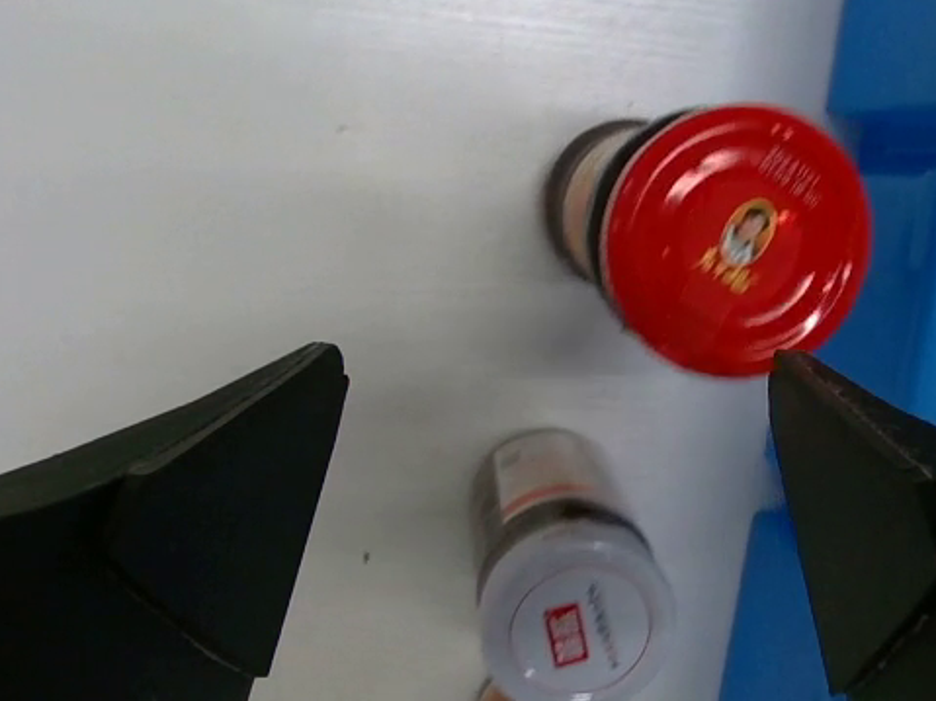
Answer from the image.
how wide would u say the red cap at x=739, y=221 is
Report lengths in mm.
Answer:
65 mm, roughly.
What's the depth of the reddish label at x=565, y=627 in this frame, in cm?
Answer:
It's about 23.1 cm away.
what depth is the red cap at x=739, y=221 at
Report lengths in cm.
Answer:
17.8 cm from the camera.
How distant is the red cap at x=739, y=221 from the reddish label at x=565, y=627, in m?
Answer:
About 0.137 m, straight-line.
